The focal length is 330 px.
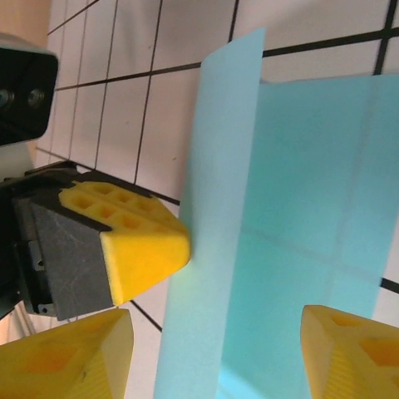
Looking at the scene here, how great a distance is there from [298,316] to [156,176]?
0.521 feet

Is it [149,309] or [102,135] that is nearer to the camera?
[149,309]

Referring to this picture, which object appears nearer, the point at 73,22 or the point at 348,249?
the point at 348,249

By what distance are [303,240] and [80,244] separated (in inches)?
4.06

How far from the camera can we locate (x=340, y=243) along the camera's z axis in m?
0.14

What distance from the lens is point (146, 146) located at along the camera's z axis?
28.7 centimetres

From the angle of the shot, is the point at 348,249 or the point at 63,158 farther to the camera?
the point at 63,158

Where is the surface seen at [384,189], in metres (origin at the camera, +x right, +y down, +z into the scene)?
(0.075, -0.004, 0.131)

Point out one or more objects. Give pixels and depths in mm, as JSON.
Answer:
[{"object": "paper", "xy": [316, 191], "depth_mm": 156}]

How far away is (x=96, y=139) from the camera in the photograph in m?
0.38

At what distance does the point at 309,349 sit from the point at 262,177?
0.365ft

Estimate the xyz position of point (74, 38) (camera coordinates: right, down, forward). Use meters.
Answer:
(-0.176, -0.228, 0.466)

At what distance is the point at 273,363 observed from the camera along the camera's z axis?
17.0cm

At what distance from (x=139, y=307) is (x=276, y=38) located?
0.23 m

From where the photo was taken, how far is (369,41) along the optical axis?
13.9 centimetres

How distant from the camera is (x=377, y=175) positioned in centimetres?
13.4

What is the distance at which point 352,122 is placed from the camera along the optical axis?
0.14m

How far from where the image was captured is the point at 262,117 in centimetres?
18.4
